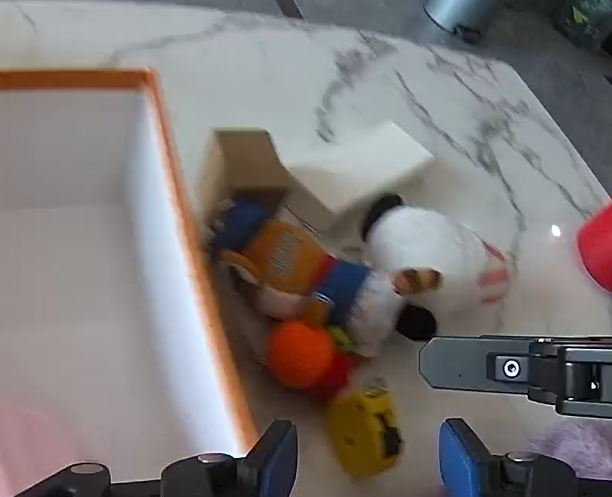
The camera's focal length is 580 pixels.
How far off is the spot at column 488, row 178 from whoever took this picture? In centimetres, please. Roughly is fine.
58 centimetres.

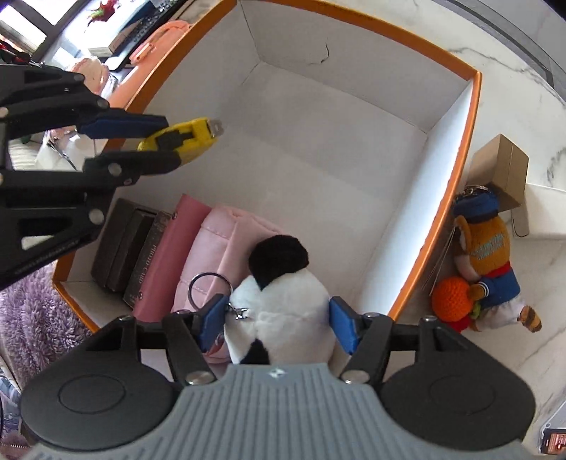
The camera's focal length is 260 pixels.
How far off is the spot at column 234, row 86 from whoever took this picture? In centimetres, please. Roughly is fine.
24 centimetres.

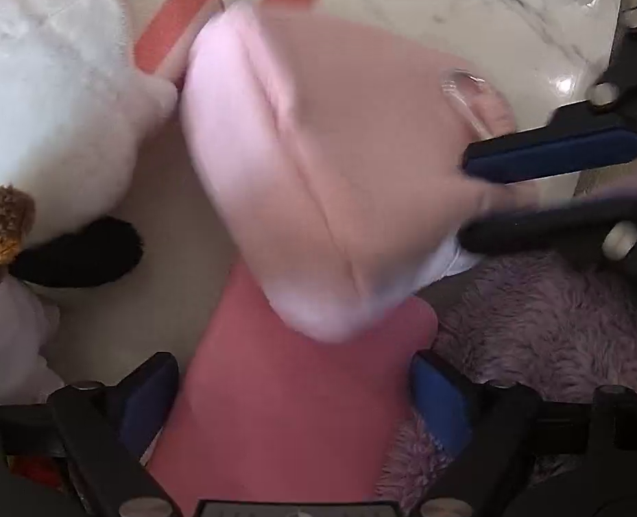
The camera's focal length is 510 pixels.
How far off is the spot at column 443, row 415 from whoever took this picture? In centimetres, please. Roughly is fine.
11 centimetres.

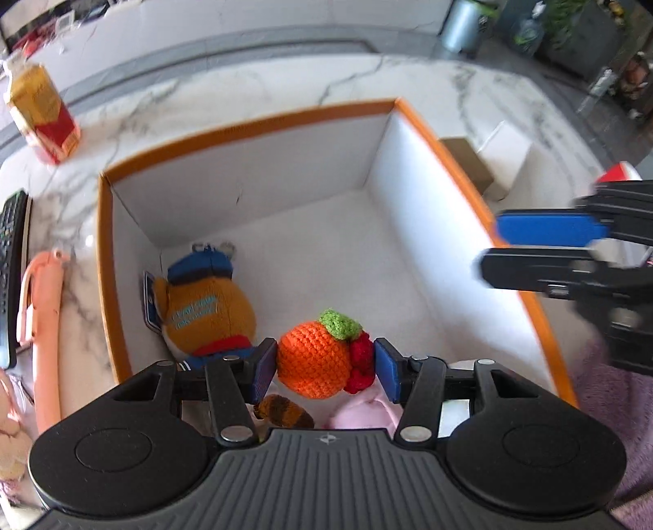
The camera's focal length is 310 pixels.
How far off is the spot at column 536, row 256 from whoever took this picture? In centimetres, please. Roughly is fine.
9 centimetres.

